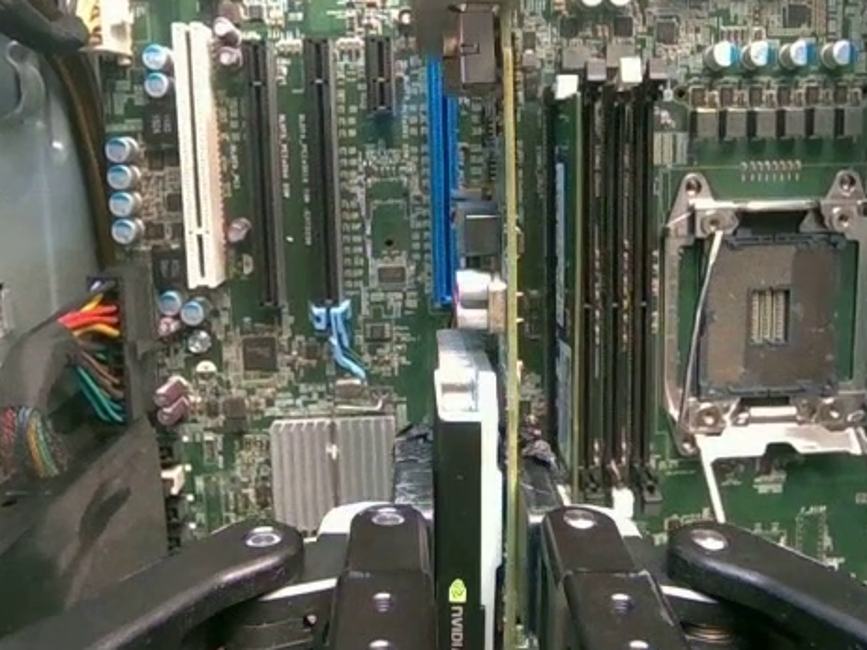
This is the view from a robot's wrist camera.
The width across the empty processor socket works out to 2.2 inches.
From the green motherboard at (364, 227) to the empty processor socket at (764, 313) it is 5.8 inches.
